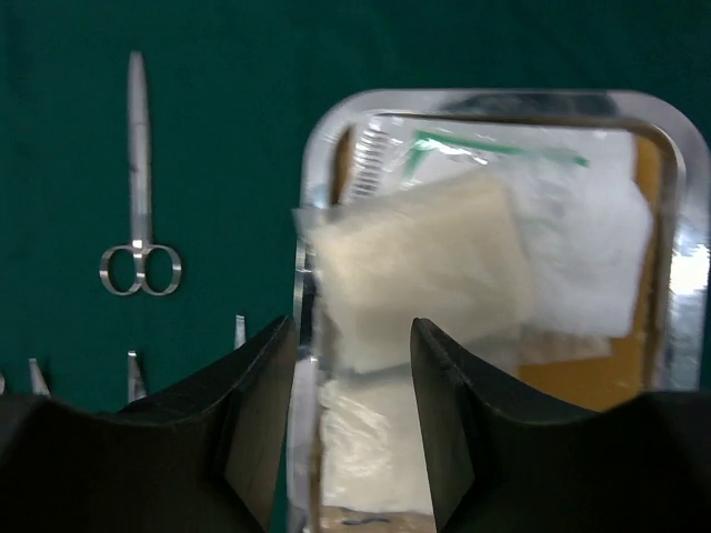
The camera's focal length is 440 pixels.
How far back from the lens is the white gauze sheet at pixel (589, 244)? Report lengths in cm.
19.5
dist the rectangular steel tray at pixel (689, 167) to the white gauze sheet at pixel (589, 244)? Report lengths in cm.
5.9
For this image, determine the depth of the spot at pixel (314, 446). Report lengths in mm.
228
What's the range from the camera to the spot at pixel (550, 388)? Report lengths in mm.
217
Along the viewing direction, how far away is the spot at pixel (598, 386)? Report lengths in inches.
8.4
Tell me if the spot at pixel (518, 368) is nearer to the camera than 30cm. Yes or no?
yes
